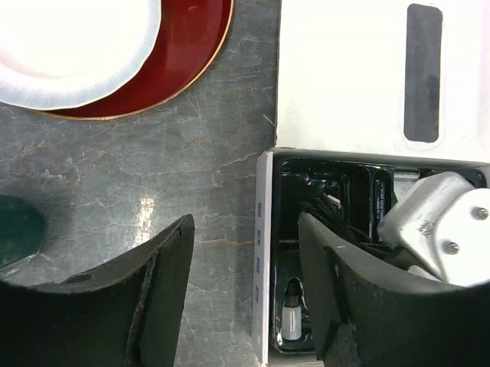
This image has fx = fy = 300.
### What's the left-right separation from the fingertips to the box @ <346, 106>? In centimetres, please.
It comes to 10.2 cm right.

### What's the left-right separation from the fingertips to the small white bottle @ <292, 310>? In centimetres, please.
It comes to 4.4 cm right.

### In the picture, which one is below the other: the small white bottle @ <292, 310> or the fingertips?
The small white bottle @ <292, 310> appears below the fingertips in the picture.

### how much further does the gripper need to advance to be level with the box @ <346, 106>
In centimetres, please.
Estimated 17.8 cm.

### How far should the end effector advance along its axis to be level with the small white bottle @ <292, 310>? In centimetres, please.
1.2 cm.

